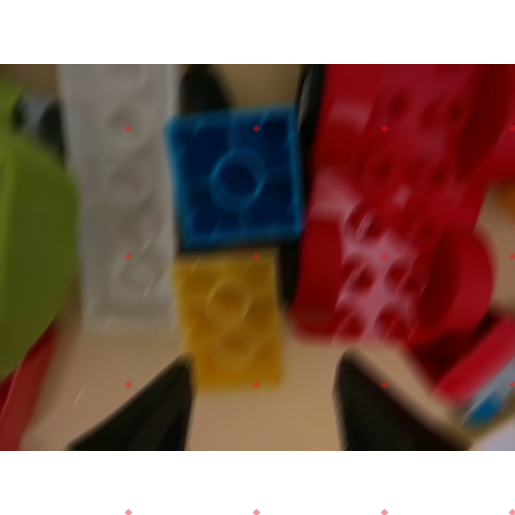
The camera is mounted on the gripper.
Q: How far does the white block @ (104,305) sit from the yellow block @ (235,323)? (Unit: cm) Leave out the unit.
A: 4.9
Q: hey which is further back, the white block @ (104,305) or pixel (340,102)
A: white block @ (104,305)
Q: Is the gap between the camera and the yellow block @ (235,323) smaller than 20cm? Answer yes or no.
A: Yes.
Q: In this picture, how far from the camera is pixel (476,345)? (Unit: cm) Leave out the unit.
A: 10.0
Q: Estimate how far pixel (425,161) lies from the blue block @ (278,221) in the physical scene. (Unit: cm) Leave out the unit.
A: 4.4
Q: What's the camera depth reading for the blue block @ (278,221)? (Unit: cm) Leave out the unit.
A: 8.9
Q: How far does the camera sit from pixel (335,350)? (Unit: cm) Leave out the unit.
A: 13.1
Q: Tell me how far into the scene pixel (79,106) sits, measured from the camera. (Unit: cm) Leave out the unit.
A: 9.1
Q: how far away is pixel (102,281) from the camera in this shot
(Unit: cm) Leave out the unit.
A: 10.8
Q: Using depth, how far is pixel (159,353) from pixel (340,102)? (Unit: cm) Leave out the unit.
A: 11.5
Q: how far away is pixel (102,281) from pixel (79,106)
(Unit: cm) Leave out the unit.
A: 5.5
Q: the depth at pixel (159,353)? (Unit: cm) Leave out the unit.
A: 13.3
